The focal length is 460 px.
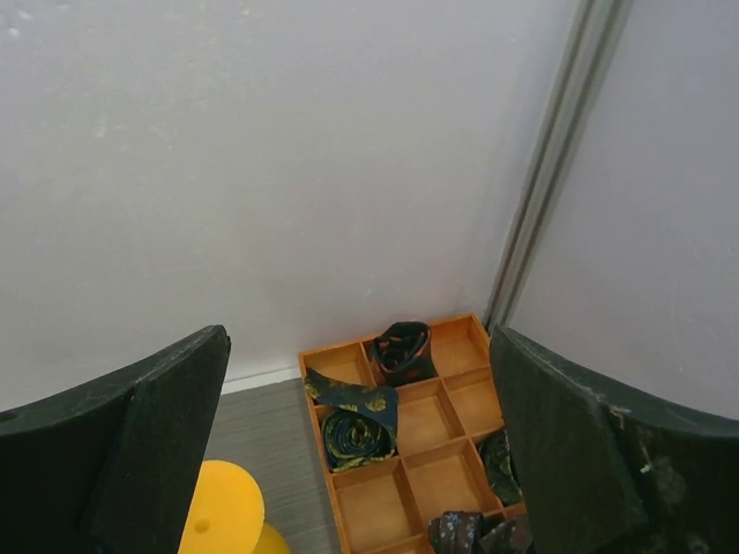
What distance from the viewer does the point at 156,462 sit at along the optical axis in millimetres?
100

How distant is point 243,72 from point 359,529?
0.47 meters

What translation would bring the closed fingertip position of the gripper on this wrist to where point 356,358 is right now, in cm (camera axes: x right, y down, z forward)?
(-0.8, 8.9, 49.0)

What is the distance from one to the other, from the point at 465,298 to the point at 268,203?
1.082 ft

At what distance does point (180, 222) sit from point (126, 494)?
395mm

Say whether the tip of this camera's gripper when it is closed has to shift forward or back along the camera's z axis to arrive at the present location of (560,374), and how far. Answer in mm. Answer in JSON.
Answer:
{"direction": "back", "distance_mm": 50}

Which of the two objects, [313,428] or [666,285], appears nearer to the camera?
[666,285]

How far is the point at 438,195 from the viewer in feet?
1.66

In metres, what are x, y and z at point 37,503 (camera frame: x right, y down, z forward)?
(-0.047, 0.032, 0.065)

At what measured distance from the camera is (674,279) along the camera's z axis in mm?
381

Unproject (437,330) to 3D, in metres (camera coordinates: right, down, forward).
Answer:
(0.107, 0.070, 0.658)

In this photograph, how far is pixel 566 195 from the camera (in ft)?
1.63

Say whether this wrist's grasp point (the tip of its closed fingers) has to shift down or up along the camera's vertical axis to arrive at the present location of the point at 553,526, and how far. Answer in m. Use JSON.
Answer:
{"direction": "down", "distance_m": 0.037}

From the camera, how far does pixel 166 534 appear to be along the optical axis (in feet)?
0.34

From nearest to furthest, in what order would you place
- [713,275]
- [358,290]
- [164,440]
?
[164,440] < [713,275] < [358,290]

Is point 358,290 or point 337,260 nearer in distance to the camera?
point 337,260

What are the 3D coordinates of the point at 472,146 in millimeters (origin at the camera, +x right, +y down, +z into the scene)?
(114, -141, 470)

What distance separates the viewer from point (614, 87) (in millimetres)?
403

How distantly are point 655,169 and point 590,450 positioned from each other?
1.251ft

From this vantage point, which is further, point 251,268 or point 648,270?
point 251,268

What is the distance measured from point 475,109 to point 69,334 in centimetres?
50.2

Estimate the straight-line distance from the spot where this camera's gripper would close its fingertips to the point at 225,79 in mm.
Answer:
299

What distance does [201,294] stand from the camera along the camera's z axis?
20.50 inches

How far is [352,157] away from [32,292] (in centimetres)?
35.4

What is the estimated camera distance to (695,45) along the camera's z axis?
1.072ft

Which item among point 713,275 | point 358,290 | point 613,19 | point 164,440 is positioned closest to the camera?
point 164,440

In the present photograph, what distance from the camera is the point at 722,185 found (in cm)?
32.7
